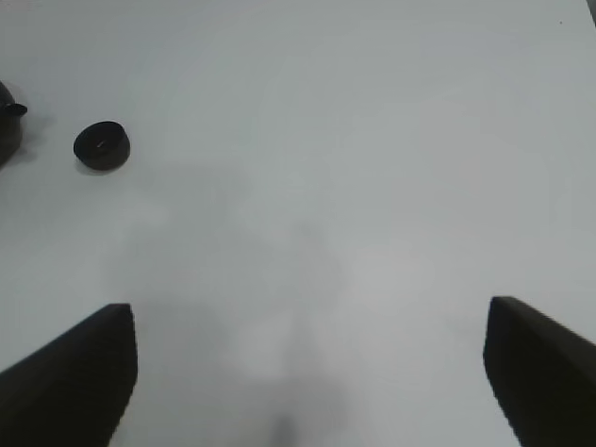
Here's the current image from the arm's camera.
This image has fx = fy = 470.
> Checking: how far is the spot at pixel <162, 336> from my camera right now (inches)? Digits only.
13.8
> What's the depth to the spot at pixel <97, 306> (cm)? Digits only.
36.7
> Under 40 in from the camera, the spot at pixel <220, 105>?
yes
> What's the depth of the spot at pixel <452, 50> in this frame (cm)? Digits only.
48.9
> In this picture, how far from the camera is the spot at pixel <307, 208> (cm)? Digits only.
40.0
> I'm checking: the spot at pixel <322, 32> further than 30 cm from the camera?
yes
